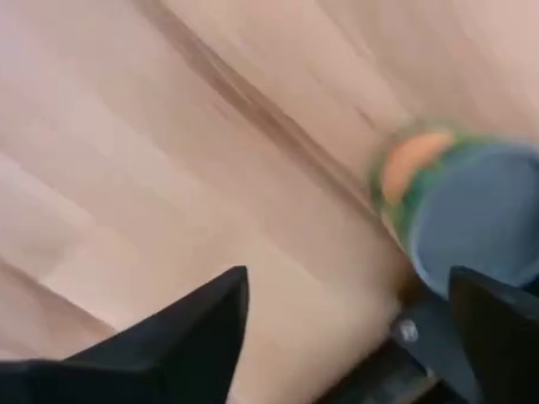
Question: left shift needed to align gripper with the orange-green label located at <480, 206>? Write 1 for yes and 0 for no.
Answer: 0

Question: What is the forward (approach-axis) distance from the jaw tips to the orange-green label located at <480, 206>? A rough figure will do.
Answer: about 0.05 m

